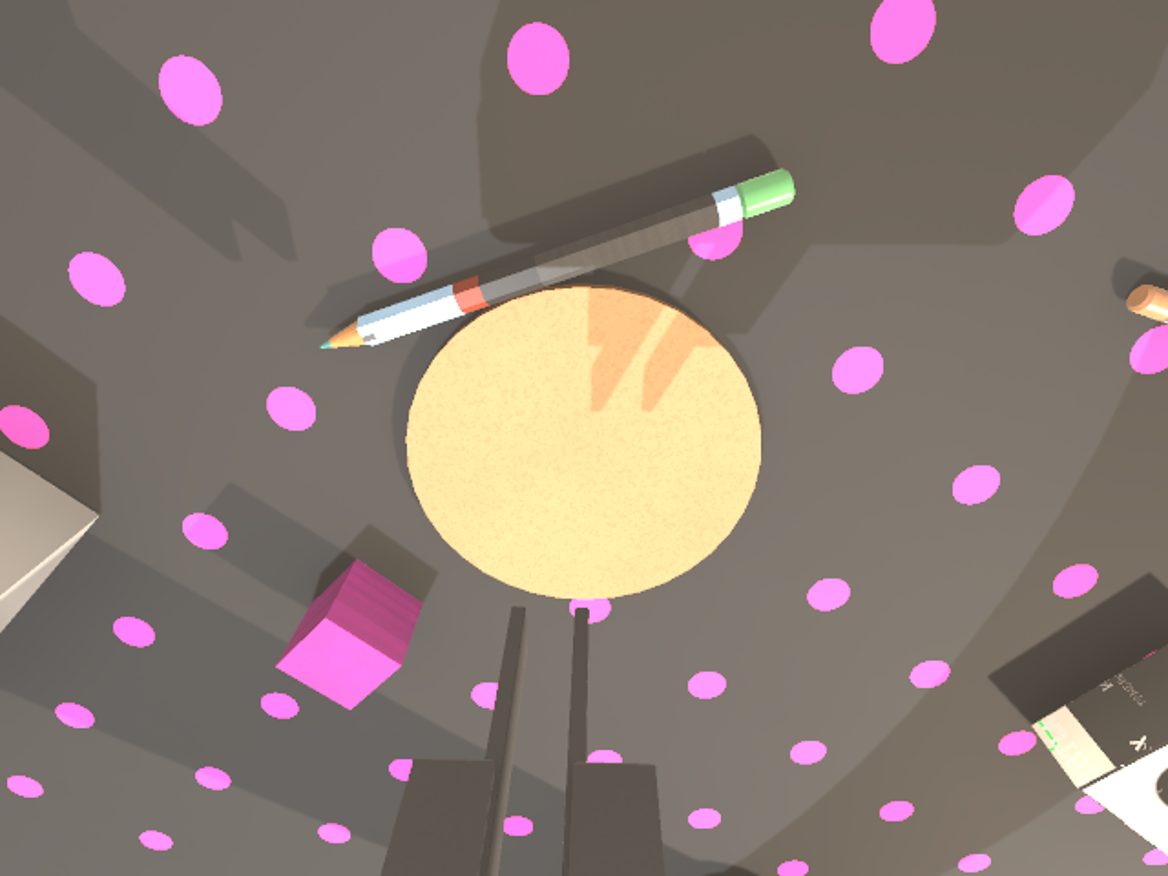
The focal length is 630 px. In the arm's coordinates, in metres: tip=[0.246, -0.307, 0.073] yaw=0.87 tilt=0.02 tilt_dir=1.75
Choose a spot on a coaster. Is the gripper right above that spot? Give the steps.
Coaster: pixel (583, 442)
Where the gripper would land: (561, 487)
Error right in the image ≈ 0.007 m
Error up in the image ≈ 0.015 m
Image right, in the arm's axes = (cos(yaw), sin(yaw)) = (cos(0.87), sin(0.87)) = (0.645, 0.764)
Image up, in the arm's axes = (-sin(yaw), cos(yaw)) = (-0.764, 0.645)
Move = error right × image right + error up × image up = 0.007 × (0.645, 0.764) + 0.015 × (-0.764, 0.645) = (-0.007, 0.015) m
Goal = tip + move = (0.246, -0.307) + (-0.007, 0.015) = (0.239, -0.292) m
Distance to move = √((-0.007)² + 0.015²) = 0.017 m
Lined up (within 0.02 m)? 0.017 < 0.02, so yes
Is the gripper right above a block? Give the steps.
Block: pixel (353, 636)
Where the gripper would land: (561, 487)
Error right in the image ≈ -0.060 m
Error up in the image ≈ -0.037 m
Image right, in the arm's axes = (cos(yaw), sin(yaw)) = (cos(0.87), sin(0.87)) = (0.645, 0.764)
Image up, in the arm's axes = (-sin(yaw), cos(yaw)) = (-0.764, 0.645)
Move = error right × image right + error up × image up = -0.060 × (0.645, 0.764) + (-0.037) × (-0.764, 0.645) = (-0.010, -0.070) m
Goal = tip + move = (0.246, -0.307) + (-0.010, -0.070) = (0.236, -0.377) m
Distance to move = √((-0.010)² + (-0.070)²) = 0.071 m
Lined up (within 0.02 m)? 0.071 ≥ 0.02, so no
